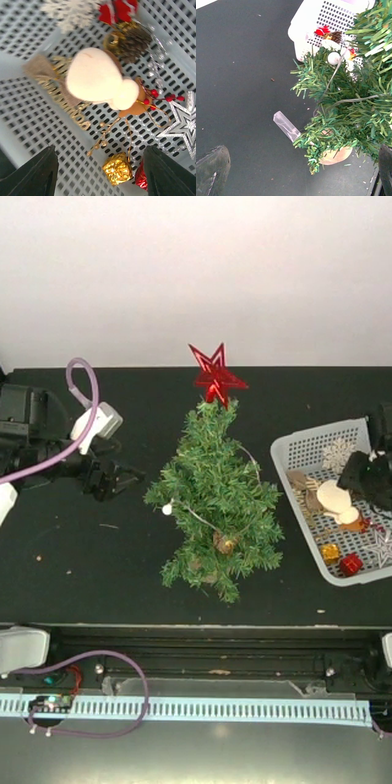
How far must the end effector move forward until its tips are level with the white ball at <333, 58> (inches)?
approx. 5.1 inches
Exercise: find the lateral displacement from the fingertips to the white ball at <333, 58>. (Unit: inches)
1.4 inches right
Along the hand's up/down axis, how far is the white ball at <333, 58> from the gripper's pointing line (inches)?
1.2 inches up
